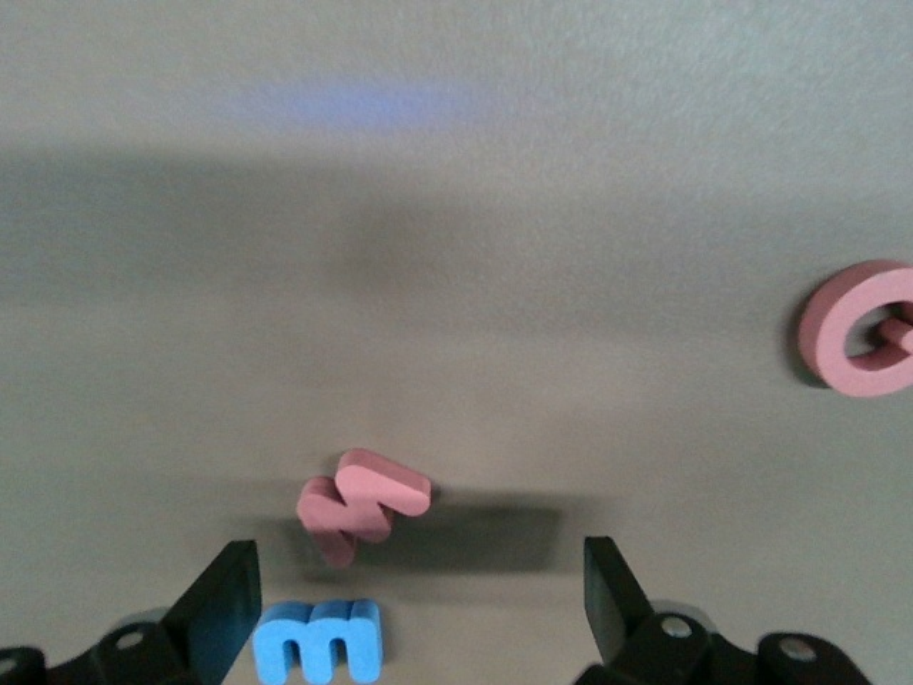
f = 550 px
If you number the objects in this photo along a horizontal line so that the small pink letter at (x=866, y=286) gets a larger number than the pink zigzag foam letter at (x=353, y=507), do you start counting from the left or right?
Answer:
left
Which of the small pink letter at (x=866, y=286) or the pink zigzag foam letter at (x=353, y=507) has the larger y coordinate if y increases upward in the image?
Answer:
the small pink letter
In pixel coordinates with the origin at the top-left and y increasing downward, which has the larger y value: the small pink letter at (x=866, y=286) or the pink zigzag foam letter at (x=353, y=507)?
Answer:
the pink zigzag foam letter
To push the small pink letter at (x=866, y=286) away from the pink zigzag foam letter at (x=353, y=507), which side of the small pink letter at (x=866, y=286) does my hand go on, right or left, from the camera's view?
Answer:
left
